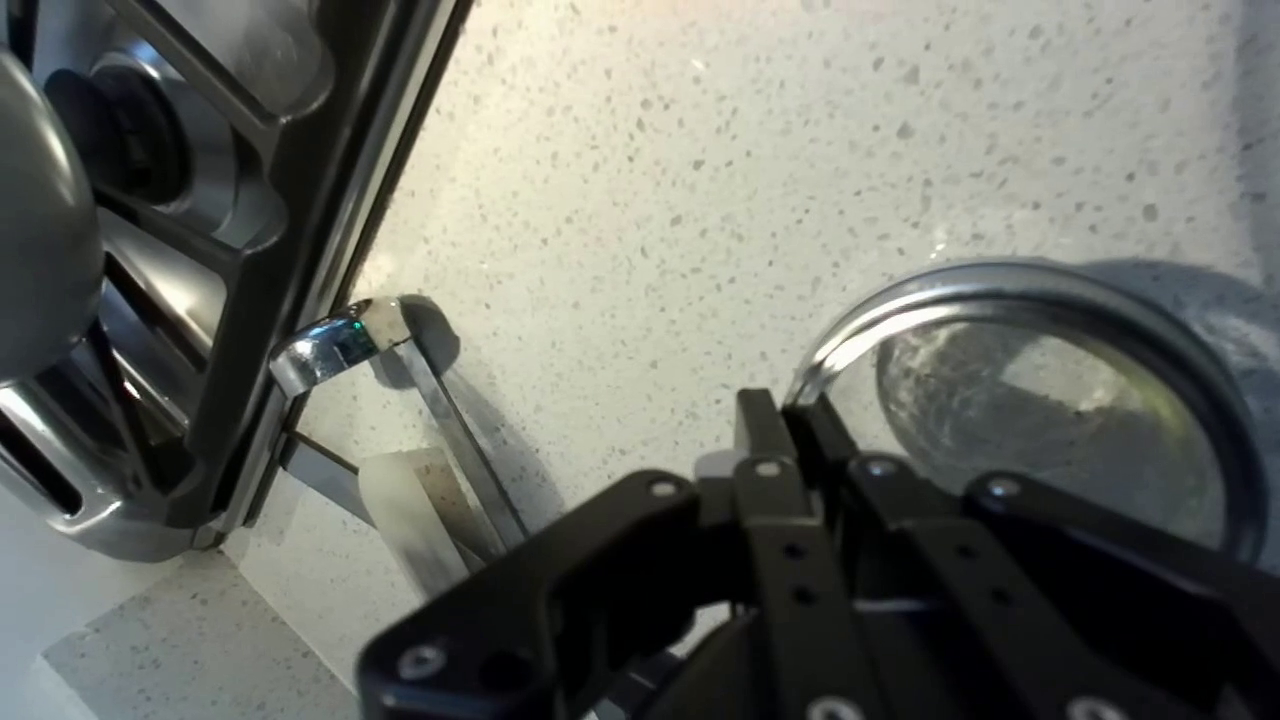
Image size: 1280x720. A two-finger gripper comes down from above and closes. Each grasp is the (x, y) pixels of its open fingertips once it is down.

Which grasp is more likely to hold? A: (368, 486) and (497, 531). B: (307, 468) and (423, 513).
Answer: A

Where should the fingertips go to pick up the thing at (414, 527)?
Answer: [[386, 425], [471, 577]]

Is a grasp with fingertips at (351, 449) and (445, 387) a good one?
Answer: No

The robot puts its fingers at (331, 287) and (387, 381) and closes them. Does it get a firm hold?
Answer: Yes

